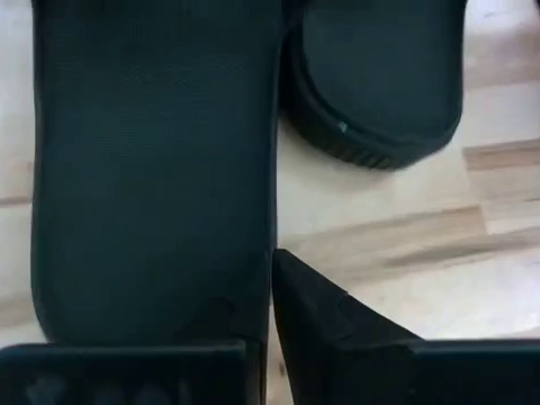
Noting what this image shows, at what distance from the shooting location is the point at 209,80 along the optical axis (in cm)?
14.6

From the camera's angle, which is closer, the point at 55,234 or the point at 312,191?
the point at 55,234

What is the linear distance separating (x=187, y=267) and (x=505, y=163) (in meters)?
0.165

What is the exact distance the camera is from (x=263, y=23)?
15.2 centimetres

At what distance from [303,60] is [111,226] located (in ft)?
0.326

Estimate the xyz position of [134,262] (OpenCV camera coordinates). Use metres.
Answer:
(-0.050, 0.022, 0.132)

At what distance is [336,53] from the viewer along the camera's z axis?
153 millimetres

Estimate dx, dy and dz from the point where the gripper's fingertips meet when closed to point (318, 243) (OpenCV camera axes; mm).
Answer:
(18, -1, 48)

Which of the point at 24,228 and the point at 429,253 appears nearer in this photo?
the point at 24,228

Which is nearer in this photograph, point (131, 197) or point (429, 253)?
point (131, 197)

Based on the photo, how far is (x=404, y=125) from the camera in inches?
6.07

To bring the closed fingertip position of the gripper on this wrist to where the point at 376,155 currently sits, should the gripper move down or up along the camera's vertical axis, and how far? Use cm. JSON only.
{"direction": "up", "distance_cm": 3.8}

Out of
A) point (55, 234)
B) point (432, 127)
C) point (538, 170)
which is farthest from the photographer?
point (538, 170)

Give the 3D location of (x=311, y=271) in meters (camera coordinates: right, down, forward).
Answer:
(0.010, 0.016, 0.088)

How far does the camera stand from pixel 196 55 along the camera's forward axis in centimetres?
14.6

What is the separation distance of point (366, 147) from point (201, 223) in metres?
0.073

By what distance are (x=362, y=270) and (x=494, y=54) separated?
14.7 centimetres

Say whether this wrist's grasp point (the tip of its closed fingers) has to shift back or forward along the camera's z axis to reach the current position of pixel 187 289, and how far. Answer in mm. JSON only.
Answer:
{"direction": "forward", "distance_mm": 25}

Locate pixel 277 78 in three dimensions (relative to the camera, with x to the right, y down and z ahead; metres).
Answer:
(0.003, -0.052, 0.154)

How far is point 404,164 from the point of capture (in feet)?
0.546

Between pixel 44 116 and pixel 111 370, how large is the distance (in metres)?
0.131

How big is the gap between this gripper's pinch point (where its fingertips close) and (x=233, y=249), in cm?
3.5

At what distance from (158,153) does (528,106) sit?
19.6 centimetres

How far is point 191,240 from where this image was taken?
13.8 cm

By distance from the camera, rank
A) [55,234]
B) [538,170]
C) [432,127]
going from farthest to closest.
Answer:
[538,170] → [432,127] → [55,234]

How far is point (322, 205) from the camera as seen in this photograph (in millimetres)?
163

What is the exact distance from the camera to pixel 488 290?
16.9cm
